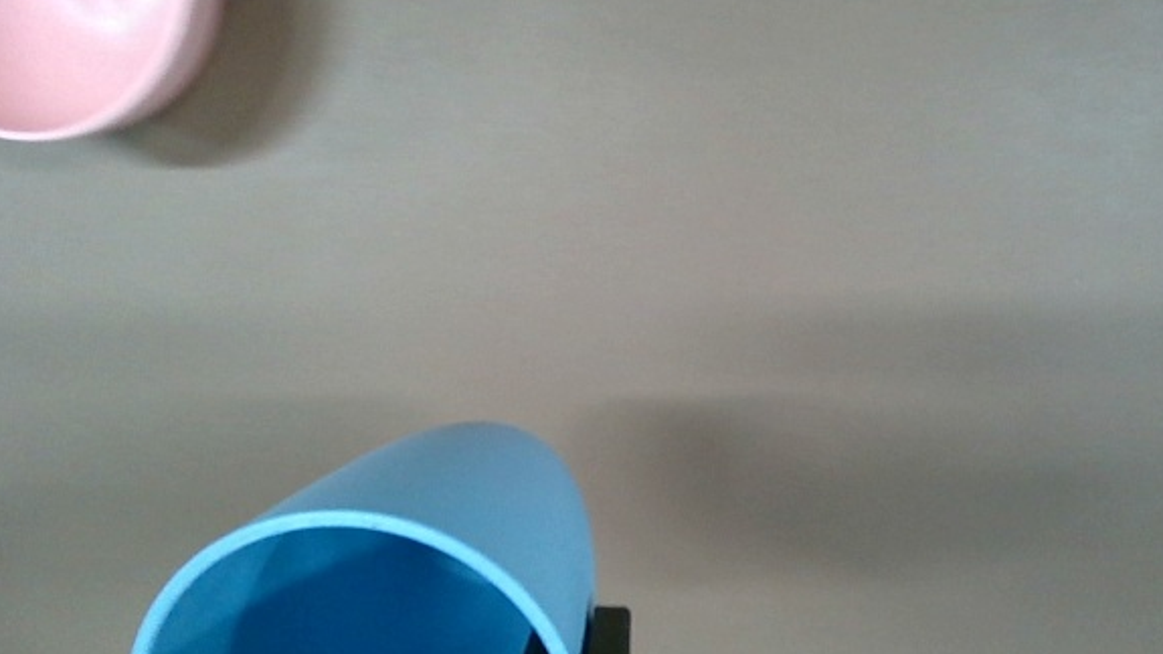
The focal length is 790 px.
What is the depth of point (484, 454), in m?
0.18
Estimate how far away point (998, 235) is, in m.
0.34
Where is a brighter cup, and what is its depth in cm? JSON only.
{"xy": [395, 590], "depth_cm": 20.0}
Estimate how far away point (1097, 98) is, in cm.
32.2
